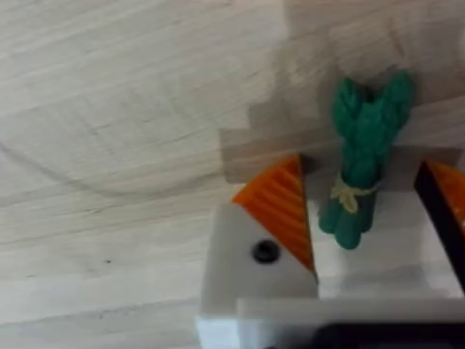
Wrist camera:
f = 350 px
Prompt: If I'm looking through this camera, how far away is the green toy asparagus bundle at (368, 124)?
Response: 146 mm

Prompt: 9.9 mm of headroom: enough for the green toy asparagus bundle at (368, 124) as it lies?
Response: no

